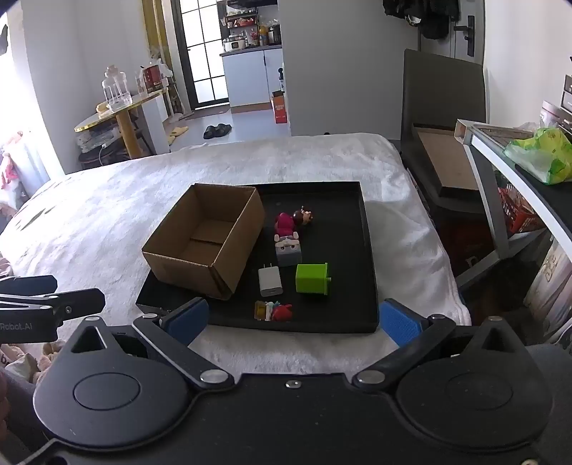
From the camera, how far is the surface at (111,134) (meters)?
About 1.412 m.

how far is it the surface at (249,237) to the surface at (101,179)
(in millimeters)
About 862 mm.

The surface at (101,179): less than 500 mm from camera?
Nope.

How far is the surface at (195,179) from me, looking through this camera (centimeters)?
About 74.4 cm.

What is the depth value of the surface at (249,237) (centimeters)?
About 44.8 cm.

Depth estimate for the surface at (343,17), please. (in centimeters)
About 118.7 cm.

